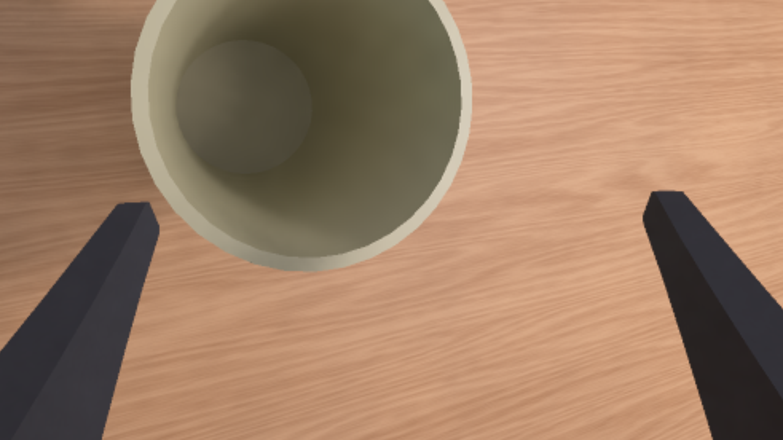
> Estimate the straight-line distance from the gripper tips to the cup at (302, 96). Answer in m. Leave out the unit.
0.126
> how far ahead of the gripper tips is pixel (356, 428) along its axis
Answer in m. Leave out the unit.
0.035
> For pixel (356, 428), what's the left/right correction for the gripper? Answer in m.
0.018 left
